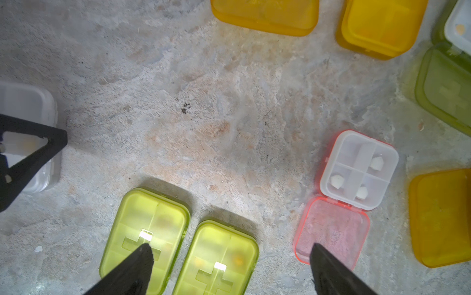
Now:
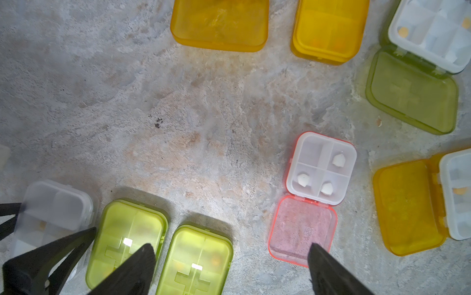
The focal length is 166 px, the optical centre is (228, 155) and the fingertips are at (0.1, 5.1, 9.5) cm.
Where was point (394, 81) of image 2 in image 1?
[444, 83]
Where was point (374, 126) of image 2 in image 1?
[416, 130]
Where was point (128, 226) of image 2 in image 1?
[149, 217]
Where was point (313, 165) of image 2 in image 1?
[351, 166]
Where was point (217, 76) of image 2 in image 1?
[253, 61]
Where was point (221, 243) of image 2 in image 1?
[246, 242]
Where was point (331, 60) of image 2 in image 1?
[380, 54]
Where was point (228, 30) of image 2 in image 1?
[270, 10]
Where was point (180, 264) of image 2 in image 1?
[202, 262]
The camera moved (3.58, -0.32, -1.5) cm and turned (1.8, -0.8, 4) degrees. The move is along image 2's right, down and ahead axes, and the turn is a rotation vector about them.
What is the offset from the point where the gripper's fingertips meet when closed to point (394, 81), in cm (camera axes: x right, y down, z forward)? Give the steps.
In image 1: (444, 83)
Lens distortion: small
Without the rotation = (444, 83) rotated by (-1.8, 0.8, -4) degrees = (442, 73)
Disparity in x = 442 − 394 = 48 px
Pixels from centre = 442 − 228 = 214 px
Depth = (focal length × move right − pixels from centre × move ahead) / disparity = (166 × 3.58 − 214 × (-1.5)) / 48 = (594.28 − (-321)) / 48 = 915.28 / 48 = 19.1 cm
Right of the camera ≈ 19.3 cm
Down from the camera ≈ -8.0 cm
Offset = (right, down, depth) − fingertips = (19.3, -8.0, 19.1) − (0.1, 5.1, 9.5) = (19.2, -13.1, 9.6) cm
Between the fingers? no
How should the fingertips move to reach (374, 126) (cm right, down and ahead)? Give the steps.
In image 1: (416, 130)
Lens distortion: small
Without the rotation = (416, 130) rotated by (-1.8, 0.8, -4) degrees = (418, 122)
Disparity in x = 418 − 374 = 44 px
Pixels from centre = 418 − 228 = 190 px
Depth = (focal length × move right − pixels from centre × move ahead) / disparity = (166 × 3.58 − 190 × (-1.5)) / 44 = (594.28 − (-285)) / 44 = 879.28 / 44 = 20.0 cm
Right of the camera ≈ 17.8 cm
Down from the camera ≈ -3.4 cm
Offset = (right, down, depth) − fingertips = (17.8, -3.4, 20.0) − (0.1, 5.1, 9.5) = (17.7, -8.5, 10.5) cm
Between the fingers? no
